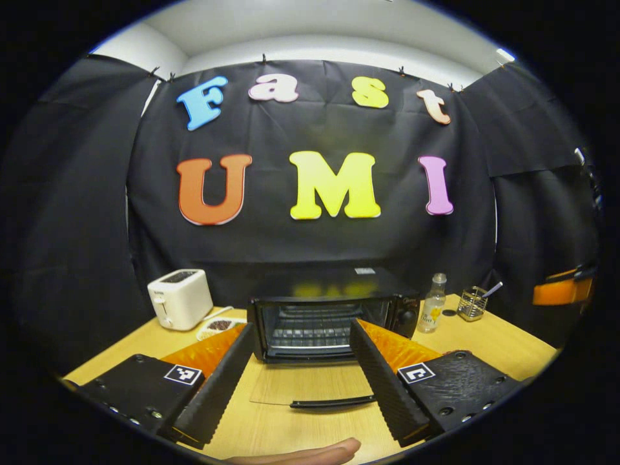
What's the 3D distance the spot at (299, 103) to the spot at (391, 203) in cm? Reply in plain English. In the real scene, the spot at (299, 103) and the spot at (391, 203) are separated by 61.6 cm, point to point.
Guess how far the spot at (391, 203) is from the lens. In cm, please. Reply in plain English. The z-distance from the camera to the spot at (391, 203) is 74.2 cm.
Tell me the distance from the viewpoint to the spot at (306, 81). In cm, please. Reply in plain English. The photo places the spot at (306, 81) at a depth of 72.1 cm.
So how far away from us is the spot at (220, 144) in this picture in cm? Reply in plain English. The photo places the spot at (220, 144) at a depth of 70.0 cm.
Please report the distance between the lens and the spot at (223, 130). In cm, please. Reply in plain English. In this image, the depth of the spot at (223, 130) is roughly 69.9 cm.
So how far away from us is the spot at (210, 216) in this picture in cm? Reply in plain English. By my estimate, the spot at (210, 216) is 67.9 cm from the camera.
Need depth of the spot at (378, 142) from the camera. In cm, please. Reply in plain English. The photo places the spot at (378, 142) at a depth of 76.6 cm.
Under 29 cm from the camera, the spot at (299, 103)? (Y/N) N.
